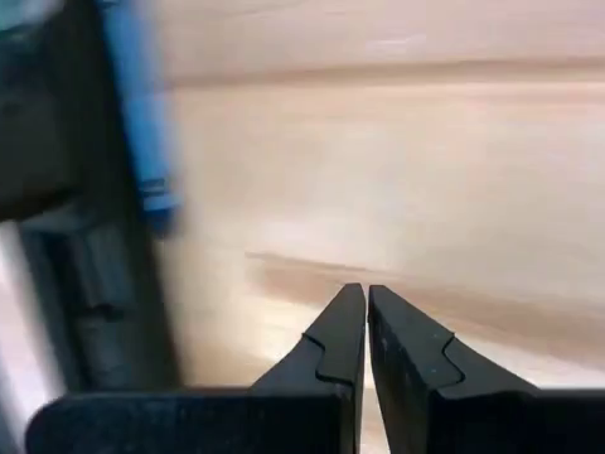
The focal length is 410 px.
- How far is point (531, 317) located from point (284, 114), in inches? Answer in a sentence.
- The actual distance between point (531, 317) and point (284, 114) is close to 3.5 inches.
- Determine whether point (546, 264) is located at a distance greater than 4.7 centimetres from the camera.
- yes
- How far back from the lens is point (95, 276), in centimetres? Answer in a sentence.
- Relative to the camera, point (95, 276) sits at a depth of 16.2 centimetres.
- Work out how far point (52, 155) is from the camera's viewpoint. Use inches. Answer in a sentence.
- Point (52, 155) is at a depth of 4.8 inches.
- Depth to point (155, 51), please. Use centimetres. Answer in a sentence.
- The depth of point (155, 51) is 13.5 centimetres.
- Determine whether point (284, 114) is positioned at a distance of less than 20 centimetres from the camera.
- yes
